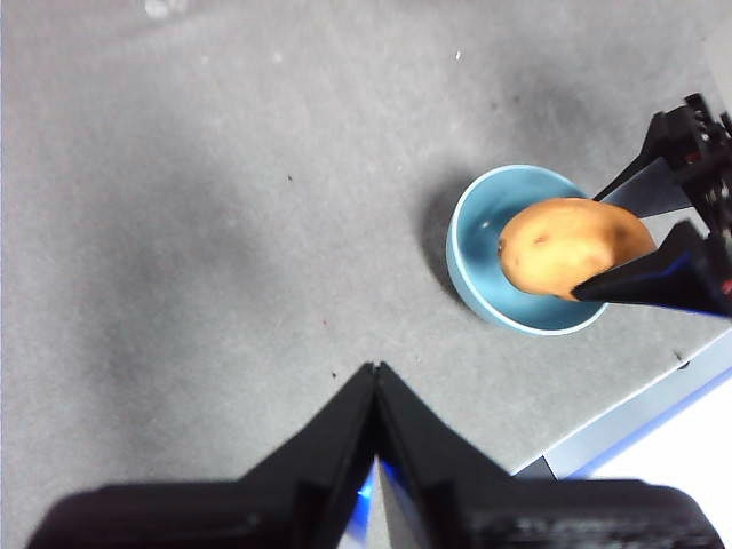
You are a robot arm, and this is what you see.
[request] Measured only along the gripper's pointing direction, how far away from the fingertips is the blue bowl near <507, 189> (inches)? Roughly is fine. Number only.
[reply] 10
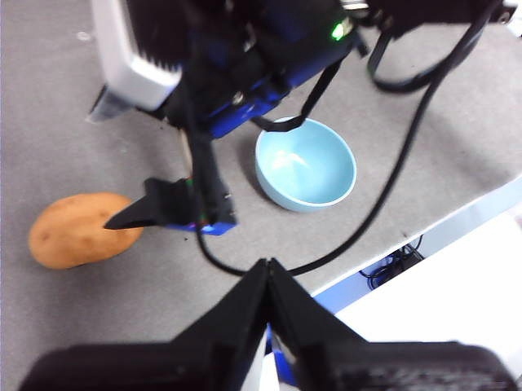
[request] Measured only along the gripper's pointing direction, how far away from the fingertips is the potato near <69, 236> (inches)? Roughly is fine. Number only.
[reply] 7
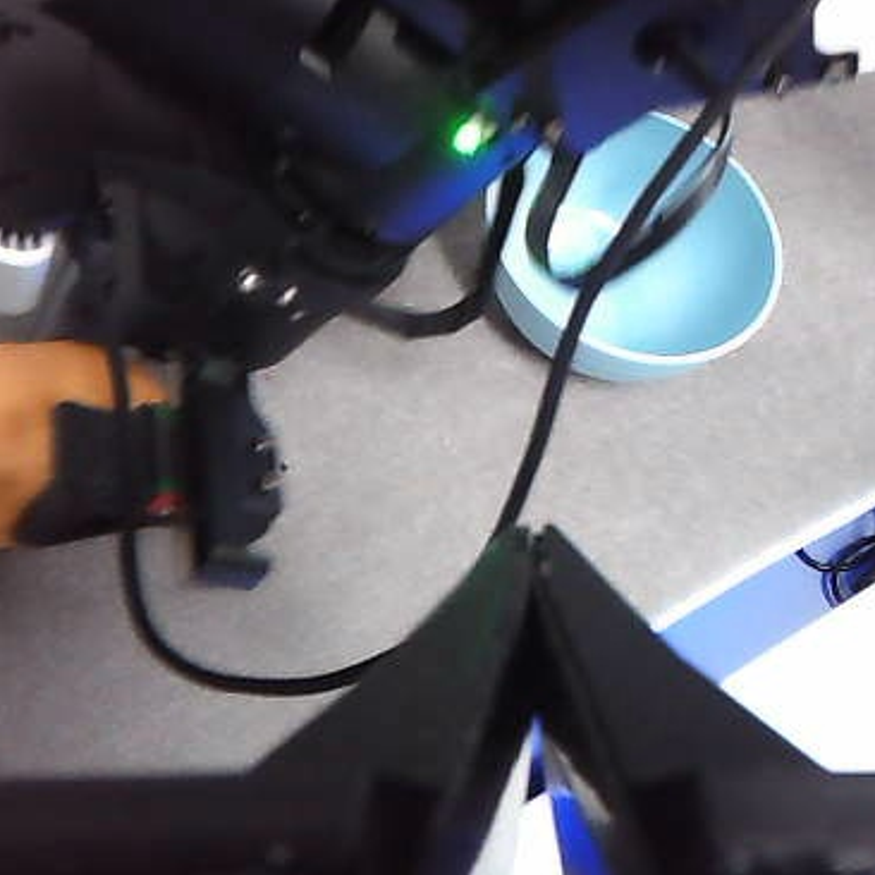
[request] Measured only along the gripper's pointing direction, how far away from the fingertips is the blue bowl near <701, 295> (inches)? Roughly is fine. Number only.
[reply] 13
